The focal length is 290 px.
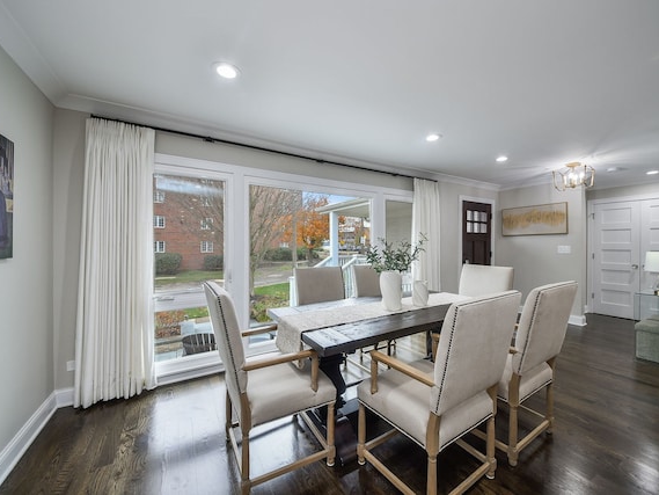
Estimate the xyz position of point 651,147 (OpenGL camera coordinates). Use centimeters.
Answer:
(379, 117, -326)

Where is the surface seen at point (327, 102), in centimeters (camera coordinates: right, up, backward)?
(-1, 120, -238)

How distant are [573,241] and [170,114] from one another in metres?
5.92

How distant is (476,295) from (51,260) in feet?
12.9

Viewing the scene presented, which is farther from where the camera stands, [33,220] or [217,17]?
[33,220]

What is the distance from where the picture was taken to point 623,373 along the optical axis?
284cm

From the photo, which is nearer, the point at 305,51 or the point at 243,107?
the point at 305,51

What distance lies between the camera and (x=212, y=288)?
162 cm

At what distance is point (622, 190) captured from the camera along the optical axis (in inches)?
202

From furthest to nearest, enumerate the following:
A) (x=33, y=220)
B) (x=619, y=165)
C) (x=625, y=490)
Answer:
(x=619, y=165) > (x=33, y=220) > (x=625, y=490)

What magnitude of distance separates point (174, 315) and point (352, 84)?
2.69 metres

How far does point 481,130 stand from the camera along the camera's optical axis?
9.54 ft

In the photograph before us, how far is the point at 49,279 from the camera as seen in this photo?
91.0 inches

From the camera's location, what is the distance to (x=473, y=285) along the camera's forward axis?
317 cm

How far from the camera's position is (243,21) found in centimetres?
154

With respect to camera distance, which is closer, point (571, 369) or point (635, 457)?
point (635, 457)

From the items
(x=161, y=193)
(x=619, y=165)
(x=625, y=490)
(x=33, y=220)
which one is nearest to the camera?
(x=625, y=490)

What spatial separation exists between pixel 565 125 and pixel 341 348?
3.05m

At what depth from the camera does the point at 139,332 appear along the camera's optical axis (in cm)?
254

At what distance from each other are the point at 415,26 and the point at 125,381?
334 cm

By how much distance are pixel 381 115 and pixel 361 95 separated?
16.0 inches

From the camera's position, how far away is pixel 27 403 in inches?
78.7

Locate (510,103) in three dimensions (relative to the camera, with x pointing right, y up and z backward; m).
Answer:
(1.51, 1.19, -2.34)
